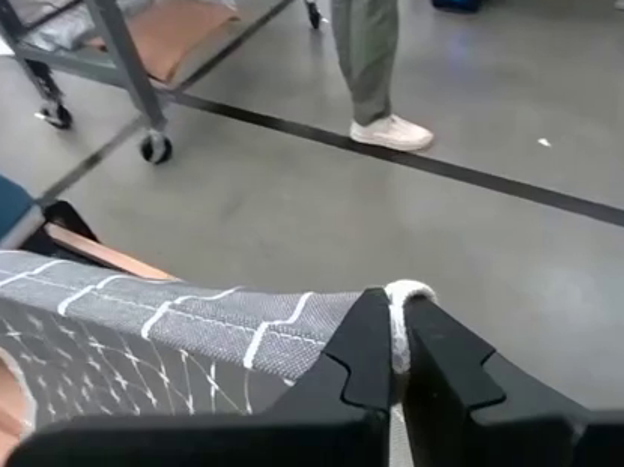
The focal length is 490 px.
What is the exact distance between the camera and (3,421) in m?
0.575

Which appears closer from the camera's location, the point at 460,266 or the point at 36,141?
the point at 460,266

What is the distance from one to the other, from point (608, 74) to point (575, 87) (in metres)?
0.207

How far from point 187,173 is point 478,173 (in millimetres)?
1220

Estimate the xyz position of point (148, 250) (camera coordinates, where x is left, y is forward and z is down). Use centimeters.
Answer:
(60.9, 186.5, 6.2)

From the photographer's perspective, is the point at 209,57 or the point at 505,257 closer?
the point at 505,257

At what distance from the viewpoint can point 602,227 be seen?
5.416 ft

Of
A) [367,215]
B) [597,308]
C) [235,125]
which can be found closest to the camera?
[597,308]

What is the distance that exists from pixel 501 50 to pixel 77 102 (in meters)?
2.196

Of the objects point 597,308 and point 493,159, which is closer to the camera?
point 597,308

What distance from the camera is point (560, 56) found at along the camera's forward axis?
7.822 ft

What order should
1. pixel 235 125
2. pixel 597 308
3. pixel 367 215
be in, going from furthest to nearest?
pixel 235 125 > pixel 367 215 > pixel 597 308

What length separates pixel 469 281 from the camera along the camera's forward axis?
1.588 meters

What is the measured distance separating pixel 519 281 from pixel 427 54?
147.1 centimetres

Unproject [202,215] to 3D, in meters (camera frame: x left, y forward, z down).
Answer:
(0.427, 1.950, -0.071)

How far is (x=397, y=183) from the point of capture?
193.5 centimetres

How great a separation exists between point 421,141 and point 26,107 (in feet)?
6.552

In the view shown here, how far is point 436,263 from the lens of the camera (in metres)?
1.658

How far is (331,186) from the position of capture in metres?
1.976

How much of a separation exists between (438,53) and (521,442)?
275.1 centimetres

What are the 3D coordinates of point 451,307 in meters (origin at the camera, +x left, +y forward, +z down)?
(-0.450, 1.538, 0.236)

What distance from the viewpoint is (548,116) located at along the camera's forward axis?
6.837ft

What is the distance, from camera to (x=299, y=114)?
7.618 ft
